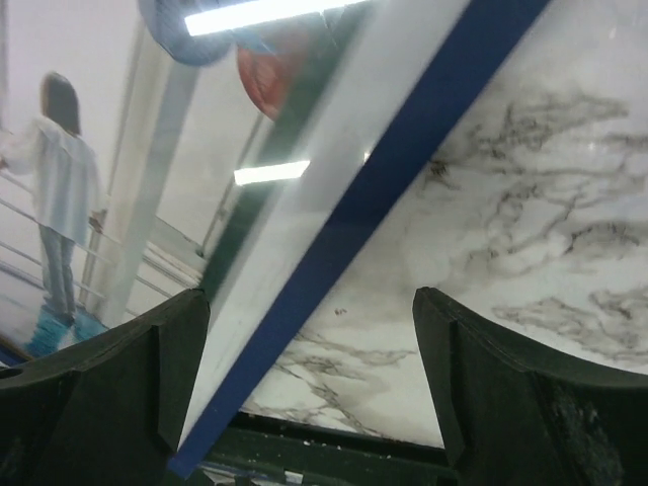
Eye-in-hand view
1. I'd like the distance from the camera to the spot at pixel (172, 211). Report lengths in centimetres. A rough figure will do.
22
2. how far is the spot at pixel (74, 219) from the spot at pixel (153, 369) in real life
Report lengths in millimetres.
195
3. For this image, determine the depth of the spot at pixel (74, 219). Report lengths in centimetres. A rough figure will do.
25
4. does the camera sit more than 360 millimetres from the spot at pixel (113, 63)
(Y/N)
N.
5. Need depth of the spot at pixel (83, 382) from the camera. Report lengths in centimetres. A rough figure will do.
7
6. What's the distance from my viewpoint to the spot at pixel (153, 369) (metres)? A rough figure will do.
0.10
